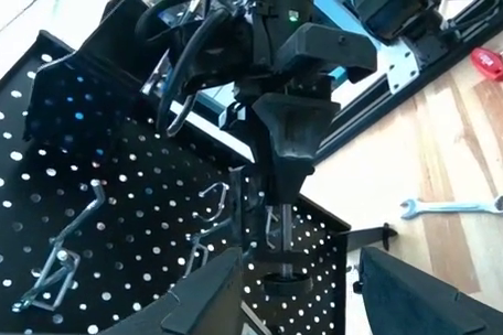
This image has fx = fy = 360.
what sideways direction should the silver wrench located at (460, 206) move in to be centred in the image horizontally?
left
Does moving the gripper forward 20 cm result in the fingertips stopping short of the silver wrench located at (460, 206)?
yes
